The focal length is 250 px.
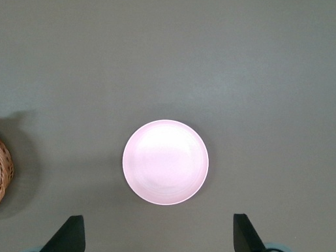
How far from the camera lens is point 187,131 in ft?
1.917

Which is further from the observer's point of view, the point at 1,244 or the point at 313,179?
the point at 1,244

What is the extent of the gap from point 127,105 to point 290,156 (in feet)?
1.330

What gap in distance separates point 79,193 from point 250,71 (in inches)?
19.77

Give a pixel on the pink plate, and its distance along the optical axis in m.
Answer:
[165, 161], 0.597 m

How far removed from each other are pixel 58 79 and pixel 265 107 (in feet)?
1.622

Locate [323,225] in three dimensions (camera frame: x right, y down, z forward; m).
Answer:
(0.377, 0.239, 0.592)

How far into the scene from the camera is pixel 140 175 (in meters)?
0.598

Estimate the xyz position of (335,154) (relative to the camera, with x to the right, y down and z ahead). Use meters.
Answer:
(0.400, 0.068, 0.585)

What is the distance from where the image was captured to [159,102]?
598 millimetres

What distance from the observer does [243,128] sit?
592 millimetres

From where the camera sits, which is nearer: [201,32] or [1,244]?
[201,32]

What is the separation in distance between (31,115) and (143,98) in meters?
0.272

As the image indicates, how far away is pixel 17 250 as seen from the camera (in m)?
0.627

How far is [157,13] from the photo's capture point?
0.591m

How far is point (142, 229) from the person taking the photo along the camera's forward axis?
2.007 feet

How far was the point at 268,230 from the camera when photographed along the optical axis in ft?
1.964
